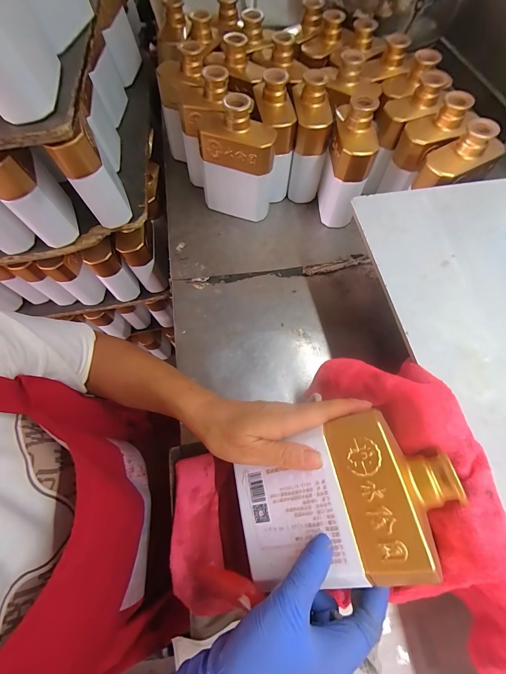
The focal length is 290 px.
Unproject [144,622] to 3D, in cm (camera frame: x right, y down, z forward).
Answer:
(-13.2, 34.7, 34.6)

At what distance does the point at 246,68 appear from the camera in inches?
18.34

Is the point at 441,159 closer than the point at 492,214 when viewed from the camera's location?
No

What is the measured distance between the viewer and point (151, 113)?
752 mm

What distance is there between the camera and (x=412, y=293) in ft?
0.991

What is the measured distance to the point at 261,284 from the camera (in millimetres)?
455

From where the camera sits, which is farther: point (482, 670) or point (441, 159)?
point (441, 159)

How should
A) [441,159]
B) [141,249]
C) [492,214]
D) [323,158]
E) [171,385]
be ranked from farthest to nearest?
1. [141,249]
2. [323,158]
3. [441,159]
4. [492,214]
5. [171,385]

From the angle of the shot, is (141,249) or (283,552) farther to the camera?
(141,249)

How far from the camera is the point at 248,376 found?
1.262 feet

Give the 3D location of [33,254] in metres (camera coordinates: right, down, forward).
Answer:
(-0.363, -0.137, 0.471)

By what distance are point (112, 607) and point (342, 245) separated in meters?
0.537

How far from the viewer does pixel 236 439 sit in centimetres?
23.1

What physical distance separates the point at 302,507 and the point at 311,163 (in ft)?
1.567

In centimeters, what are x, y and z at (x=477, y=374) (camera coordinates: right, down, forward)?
(20.9, 3.5, 26.5)

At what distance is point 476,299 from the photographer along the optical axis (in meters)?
0.298

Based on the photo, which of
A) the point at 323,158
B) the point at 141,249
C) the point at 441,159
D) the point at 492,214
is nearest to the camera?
the point at 492,214

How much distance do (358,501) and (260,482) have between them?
8.0 centimetres

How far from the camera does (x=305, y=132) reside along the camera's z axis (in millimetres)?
421

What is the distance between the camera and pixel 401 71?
1.446 ft

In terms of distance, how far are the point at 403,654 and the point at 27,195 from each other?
689 mm

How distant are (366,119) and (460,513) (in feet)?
1.491

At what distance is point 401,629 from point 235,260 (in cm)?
48.8
